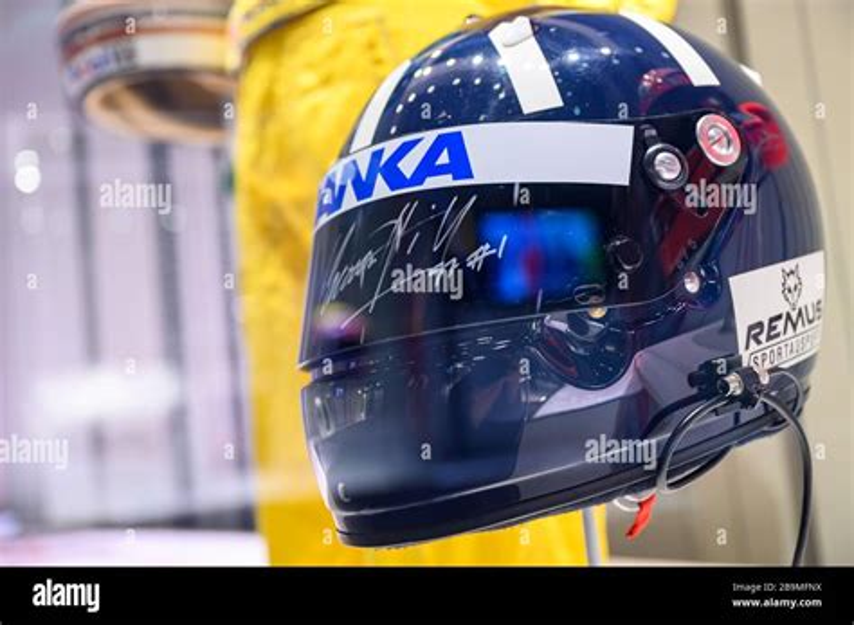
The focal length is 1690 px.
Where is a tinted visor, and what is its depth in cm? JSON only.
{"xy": [503, 227], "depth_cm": 90.6}
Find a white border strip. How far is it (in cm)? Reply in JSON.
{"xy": [487, 159], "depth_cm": 91.1}
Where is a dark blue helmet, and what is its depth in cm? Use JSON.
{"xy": [550, 276], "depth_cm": 90.1}
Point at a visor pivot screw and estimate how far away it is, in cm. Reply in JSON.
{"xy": [717, 139], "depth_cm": 92.6}
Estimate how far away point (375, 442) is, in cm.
91.9
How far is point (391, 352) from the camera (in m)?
0.916
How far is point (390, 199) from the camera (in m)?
0.922
